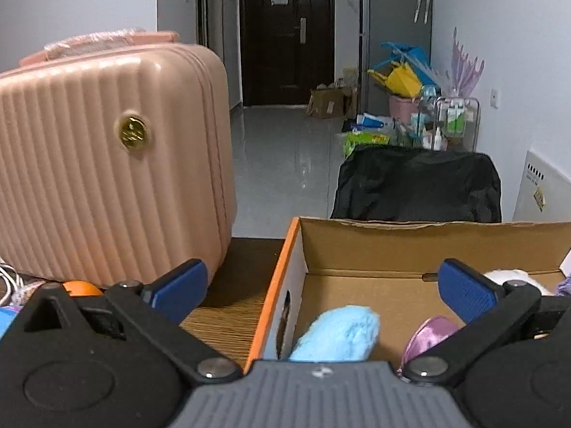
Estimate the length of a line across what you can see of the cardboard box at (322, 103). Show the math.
Real span ≈ 39.0 cm
Edges: (309, 103), (344, 103)
Span in pixels = 344 − 309 = 35 px
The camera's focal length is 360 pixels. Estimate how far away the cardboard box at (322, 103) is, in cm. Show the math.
Distance = focal length × real span / span in pixels = 360 × 39.0 / 35 = 401.1 cm
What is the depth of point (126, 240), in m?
0.28
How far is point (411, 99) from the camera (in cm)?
231.5
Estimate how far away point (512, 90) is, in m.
1.39
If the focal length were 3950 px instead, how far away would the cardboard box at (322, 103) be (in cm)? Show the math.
Distance = focal length × real span / span in pixels = 3950 × 39.0 / 35 = 4401.4 cm
